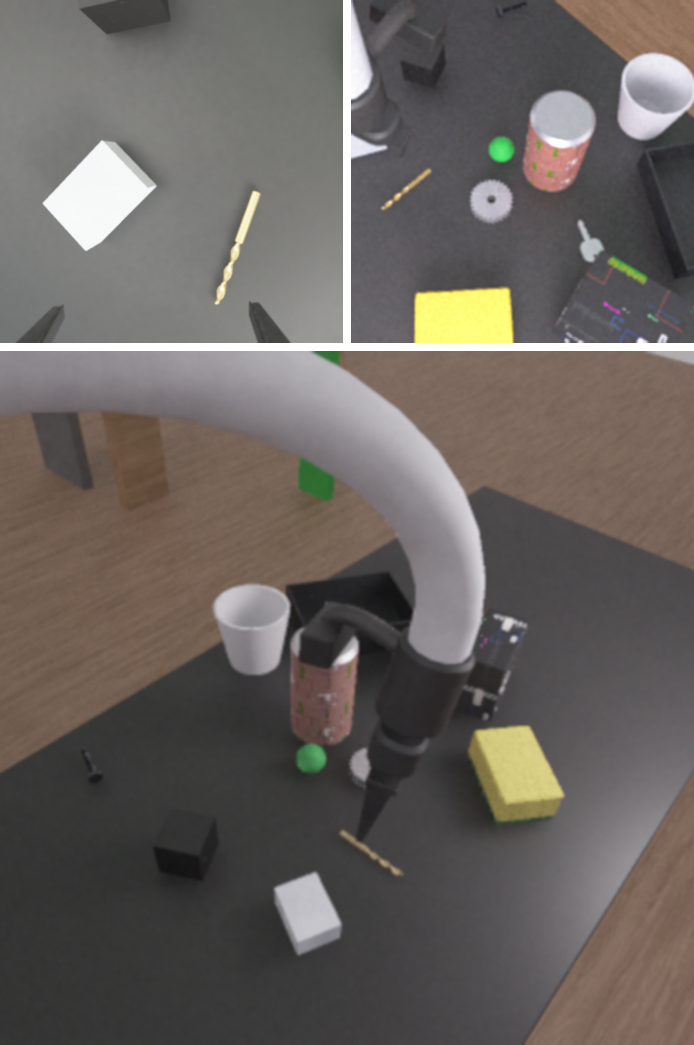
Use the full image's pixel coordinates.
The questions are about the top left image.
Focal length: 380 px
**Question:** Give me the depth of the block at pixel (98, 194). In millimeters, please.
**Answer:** 217 millimeters

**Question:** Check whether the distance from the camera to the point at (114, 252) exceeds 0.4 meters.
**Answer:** no

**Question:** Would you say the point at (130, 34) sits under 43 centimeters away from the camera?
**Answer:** yes

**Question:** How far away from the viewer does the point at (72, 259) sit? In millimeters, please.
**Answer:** 246 millimeters

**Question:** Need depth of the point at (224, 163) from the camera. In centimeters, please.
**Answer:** 22.6 centimeters

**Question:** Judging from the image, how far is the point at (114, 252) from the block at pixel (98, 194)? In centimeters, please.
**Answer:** 4.6 centimeters

